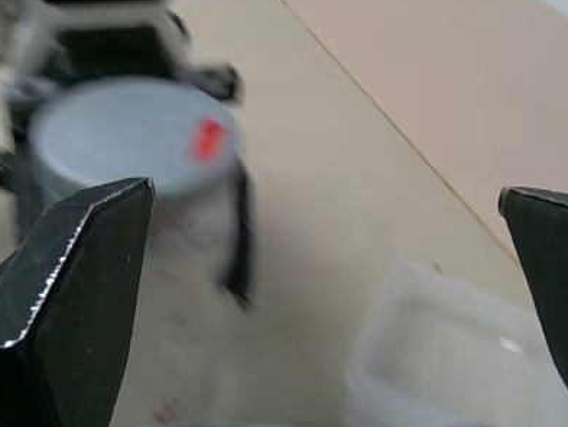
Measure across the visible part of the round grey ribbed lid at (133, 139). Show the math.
Real size ≈ 5.1 cm
Opposite edges: (31, 139), (239, 139)
Size in pixels = 239 − 31 = 208 px
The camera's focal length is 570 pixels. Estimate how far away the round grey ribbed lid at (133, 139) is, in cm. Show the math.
Depth = focal length × real size / size in pixels = 570 × 5.1 / 208 = 14.0 cm
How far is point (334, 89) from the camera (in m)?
0.55
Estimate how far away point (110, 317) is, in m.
0.08
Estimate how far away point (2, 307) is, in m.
0.06
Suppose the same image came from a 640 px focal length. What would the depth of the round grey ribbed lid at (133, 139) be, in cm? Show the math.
Depth = focal length × real size / size in pixels = 640 × 5.1 / 208 = 15.7 cm
